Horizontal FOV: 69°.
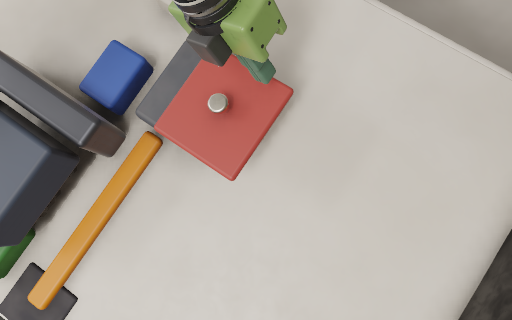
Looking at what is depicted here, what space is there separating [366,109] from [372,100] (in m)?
0.018

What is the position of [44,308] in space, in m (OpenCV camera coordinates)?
(-0.324, 0.228, 0.573)

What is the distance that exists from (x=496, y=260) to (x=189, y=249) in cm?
44.4

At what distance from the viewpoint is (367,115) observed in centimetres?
58.9

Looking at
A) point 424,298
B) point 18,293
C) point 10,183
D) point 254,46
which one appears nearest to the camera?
point 254,46

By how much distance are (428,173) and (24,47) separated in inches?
27.97

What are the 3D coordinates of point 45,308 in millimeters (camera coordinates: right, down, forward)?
(-324, 229, 575)

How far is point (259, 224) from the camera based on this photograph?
0.575 meters

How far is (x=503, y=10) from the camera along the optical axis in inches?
40.27

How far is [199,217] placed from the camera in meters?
0.584

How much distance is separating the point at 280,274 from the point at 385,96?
321mm

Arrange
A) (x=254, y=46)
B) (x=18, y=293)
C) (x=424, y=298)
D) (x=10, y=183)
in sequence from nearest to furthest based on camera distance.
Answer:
1. (x=254, y=46)
2. (x=10, y=183)
3. (x=424, y=298)
4. (x=18, y=293)

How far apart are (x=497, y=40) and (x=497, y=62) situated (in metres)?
0.108

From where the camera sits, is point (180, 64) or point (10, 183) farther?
point (180, 64)

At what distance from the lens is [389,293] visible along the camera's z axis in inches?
21.39

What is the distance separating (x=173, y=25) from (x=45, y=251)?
0.426 metres

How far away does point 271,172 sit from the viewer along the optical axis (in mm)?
586

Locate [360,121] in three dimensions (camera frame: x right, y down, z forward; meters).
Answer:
(0.164, -0.061, 0.588)

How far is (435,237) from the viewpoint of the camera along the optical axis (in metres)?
0.551

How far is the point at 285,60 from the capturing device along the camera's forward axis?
24.21 inches

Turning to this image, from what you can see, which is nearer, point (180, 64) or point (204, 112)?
point (204, 112)

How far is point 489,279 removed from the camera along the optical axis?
51.5cm
